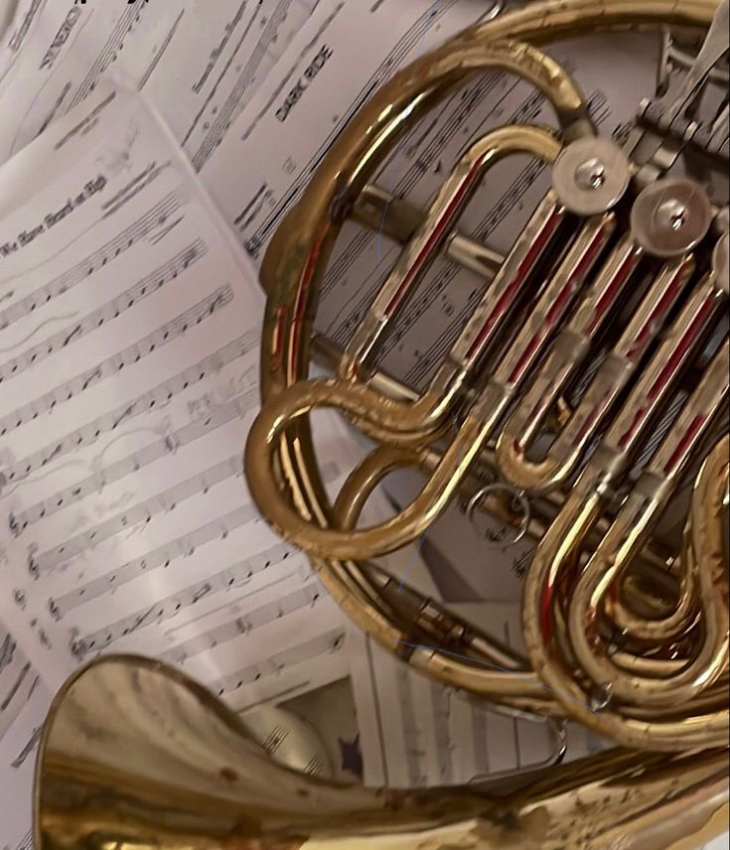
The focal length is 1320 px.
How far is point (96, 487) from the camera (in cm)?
73.7
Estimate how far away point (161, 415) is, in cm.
72.9
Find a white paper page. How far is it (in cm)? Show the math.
Location: (445, 718)
Opposite edges: (356, 704), (598, 744)
Size in the image = √((598 - 356)² + (744 - 704)²) = 245 px
Physical size ≈ 13.0 cm
Distance = focal length × physical size / size in the image = 1320 × 13.0 / 245 = 70.0 cm
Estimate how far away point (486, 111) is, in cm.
67.2
